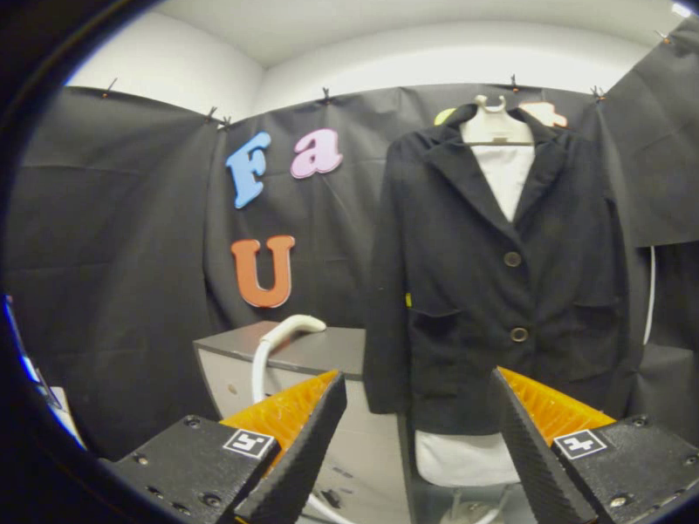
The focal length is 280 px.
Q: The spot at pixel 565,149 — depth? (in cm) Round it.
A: The spot at pixel 565,149 appears at a camera distance of 34 centimeters.
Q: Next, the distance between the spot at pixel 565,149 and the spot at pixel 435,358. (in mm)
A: Measured point to point, the spot at pixel 565,149 and the spot at pixel 435,358 are 459 millimeters apart.
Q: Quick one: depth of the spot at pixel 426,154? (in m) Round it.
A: In this image, the depth of the spot at pixel 426,154 is roughly 0.43 meters.
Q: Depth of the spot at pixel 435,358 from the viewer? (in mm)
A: The distance from the camera to the spot at pixel 435,358 is 363 millimeters.
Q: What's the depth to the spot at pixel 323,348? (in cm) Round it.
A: The spot at pixel 323,348 is at a depth of 58 centimeters.
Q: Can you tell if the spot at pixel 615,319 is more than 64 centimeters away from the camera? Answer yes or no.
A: No
